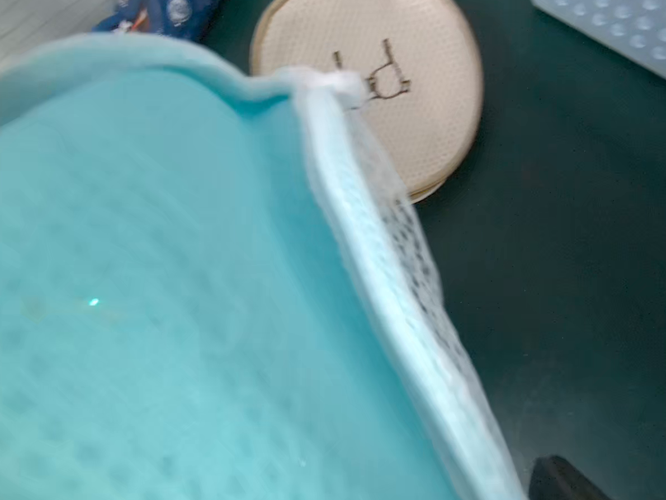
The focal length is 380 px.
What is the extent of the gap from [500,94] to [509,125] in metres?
0.027

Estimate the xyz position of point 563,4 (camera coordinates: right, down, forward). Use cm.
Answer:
(16.6, -16.4, 26.7)

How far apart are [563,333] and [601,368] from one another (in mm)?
28

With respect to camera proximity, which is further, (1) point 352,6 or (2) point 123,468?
(1) point 352,6

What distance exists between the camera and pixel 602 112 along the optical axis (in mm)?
255

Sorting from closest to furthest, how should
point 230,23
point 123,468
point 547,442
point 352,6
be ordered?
point 123,468 < point 547,442 < point 352,6 < point 230,23

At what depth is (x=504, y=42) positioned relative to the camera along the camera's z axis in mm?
302

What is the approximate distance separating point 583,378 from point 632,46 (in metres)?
0.206

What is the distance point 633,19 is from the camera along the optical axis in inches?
9.13

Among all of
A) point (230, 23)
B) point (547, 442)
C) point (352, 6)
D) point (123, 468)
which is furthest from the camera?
point (230, 23)

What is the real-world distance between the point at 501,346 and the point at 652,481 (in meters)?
0.102

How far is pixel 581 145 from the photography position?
25.6cm

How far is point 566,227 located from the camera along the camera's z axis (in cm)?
24.8

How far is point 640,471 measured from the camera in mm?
200

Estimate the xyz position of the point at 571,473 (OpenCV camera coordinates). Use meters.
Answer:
(0.056, 0.049, 0.083)

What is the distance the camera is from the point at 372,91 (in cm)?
26.6

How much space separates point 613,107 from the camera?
0.253m

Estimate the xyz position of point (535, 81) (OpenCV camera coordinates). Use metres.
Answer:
(0.155, -0.119, 0.282)

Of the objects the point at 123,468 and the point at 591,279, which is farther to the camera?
the point at 591,279

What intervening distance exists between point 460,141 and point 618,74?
0.119 meters

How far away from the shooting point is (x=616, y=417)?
0.211 m

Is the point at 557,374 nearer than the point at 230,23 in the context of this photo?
Yes

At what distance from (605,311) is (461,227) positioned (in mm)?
106
